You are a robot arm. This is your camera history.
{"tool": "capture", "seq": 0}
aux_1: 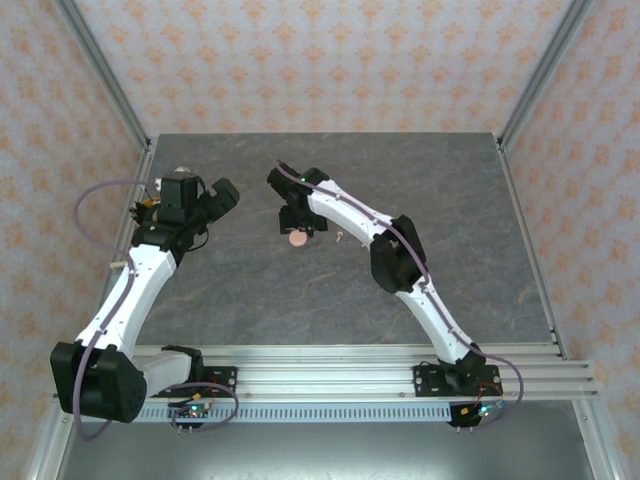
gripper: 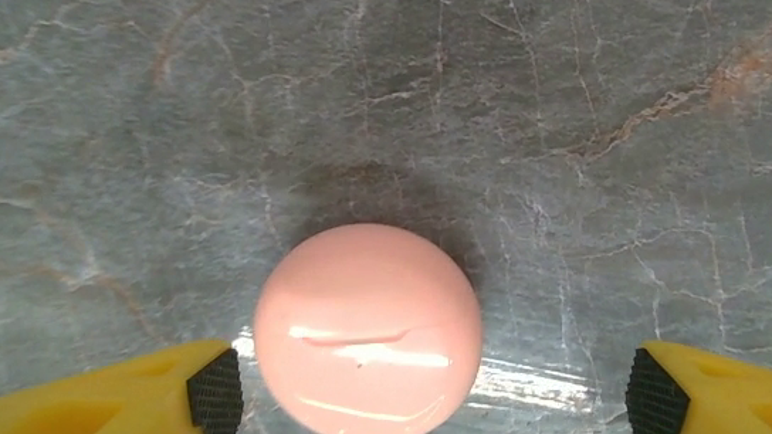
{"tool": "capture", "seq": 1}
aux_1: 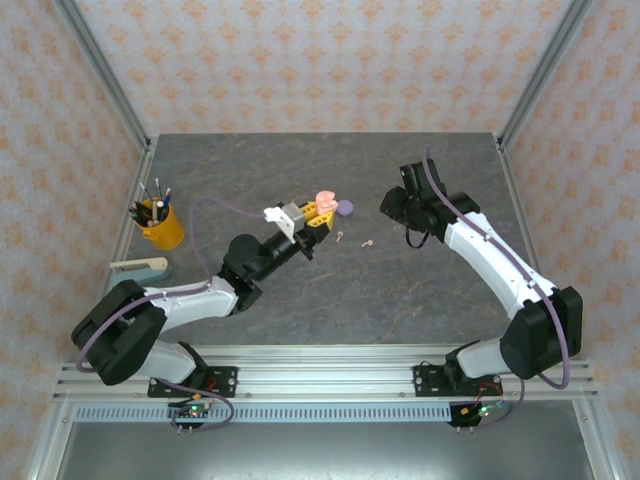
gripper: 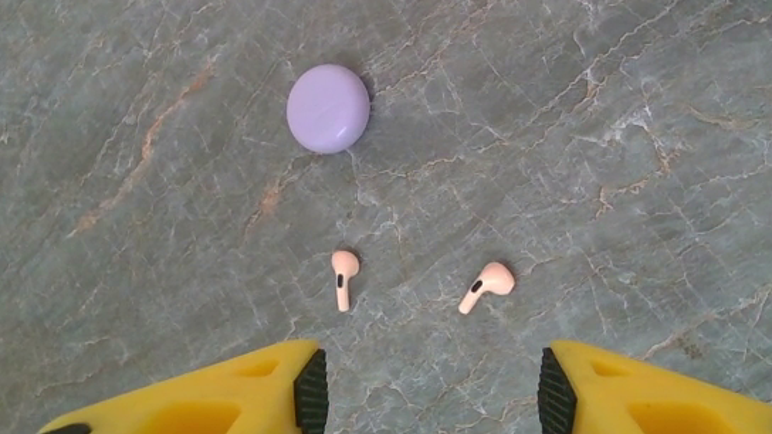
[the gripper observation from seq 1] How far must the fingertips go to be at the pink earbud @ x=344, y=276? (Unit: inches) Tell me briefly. 8.2 inches away.
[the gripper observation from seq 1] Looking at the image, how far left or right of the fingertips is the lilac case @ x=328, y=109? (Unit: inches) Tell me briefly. Around 2.2 inches to the left.
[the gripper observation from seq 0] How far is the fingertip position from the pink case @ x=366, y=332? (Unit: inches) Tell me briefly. Roughly 0.8 inches.
